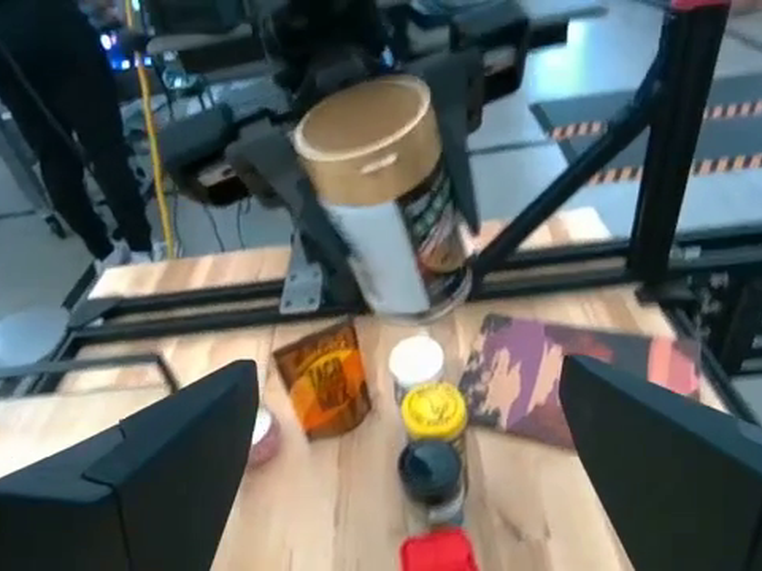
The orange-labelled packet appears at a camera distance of 47 centimetres.
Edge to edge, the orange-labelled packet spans 7 centimetres.
